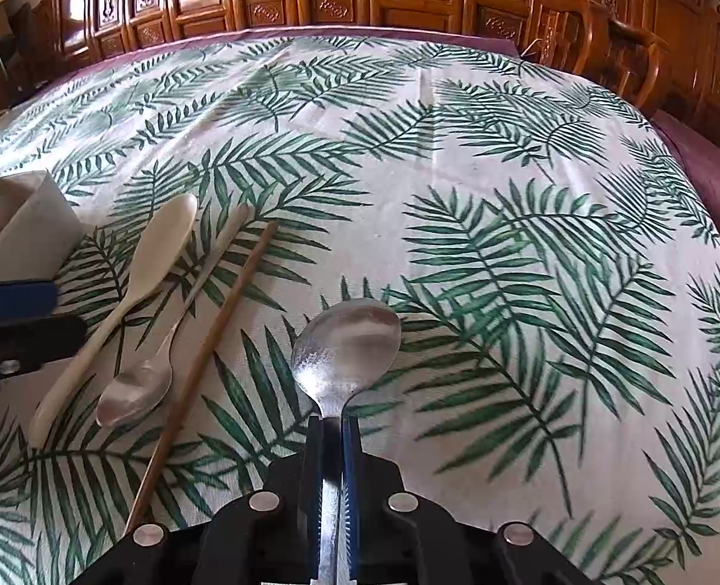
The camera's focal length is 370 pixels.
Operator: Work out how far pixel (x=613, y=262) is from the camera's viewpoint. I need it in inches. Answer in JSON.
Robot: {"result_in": 7}
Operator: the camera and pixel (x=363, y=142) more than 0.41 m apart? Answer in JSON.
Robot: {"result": false}
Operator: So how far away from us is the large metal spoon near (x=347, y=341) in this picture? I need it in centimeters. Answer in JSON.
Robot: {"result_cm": 14}
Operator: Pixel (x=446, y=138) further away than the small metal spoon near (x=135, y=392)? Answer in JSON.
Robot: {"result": true}
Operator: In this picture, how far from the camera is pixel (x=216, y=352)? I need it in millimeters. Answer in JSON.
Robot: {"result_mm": 152}
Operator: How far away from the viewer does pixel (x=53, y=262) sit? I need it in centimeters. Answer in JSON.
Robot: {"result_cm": 18}
